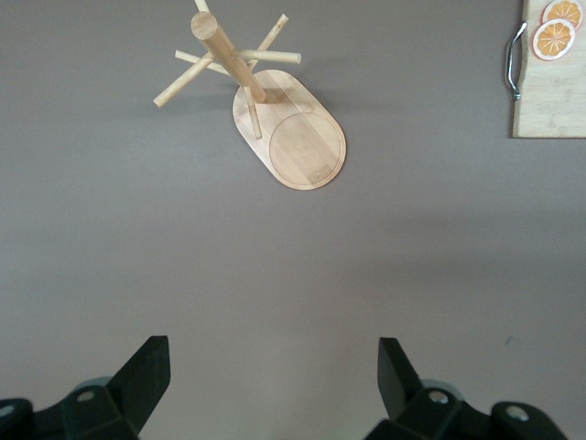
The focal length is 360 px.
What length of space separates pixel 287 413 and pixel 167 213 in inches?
17.39

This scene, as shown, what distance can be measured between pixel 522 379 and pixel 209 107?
0.737 meters

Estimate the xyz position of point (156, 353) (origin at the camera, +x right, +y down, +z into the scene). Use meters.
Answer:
(-0.054, 0.050, 0.136)

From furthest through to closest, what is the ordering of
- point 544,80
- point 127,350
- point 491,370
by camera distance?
point 127,350 → point 491,370 → point 544,80

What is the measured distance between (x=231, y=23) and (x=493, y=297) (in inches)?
25.73

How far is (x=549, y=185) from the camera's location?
58.9cm

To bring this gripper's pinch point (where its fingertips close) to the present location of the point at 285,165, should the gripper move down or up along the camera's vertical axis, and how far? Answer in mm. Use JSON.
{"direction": "up", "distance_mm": 162}

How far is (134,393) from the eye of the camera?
0.120 metres

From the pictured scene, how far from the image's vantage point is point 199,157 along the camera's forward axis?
0.625 metres

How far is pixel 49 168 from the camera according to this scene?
2.120 feet

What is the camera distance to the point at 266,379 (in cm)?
66.9

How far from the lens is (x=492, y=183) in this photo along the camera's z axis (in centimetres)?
59.6

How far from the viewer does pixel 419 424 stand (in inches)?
3.54

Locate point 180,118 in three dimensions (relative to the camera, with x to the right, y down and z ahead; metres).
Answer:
(-0.201, -0.184, 0.618)

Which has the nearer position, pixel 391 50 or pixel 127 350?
pixel 391 50

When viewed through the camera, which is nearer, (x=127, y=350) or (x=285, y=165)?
(x=285, y=165)

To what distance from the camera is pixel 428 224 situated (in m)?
0.612

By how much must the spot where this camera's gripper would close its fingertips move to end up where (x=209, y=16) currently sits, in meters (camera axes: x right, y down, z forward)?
(-0.068, -0.249, 0.153)

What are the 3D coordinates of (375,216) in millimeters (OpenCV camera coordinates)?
(139, -12, 616)

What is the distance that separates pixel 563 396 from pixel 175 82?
80.3cm

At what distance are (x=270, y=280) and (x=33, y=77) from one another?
1.828 ft

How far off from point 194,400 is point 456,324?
1.684ft

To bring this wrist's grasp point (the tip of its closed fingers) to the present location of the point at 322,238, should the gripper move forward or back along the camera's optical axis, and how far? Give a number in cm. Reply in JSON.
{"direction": "forward", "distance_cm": 46.3}

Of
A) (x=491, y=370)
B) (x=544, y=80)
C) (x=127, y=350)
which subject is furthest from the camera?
(x=127, y=350)

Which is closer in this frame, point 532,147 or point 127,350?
point 532,147

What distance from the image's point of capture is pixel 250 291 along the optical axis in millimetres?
649

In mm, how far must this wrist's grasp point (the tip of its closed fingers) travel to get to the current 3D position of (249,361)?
545
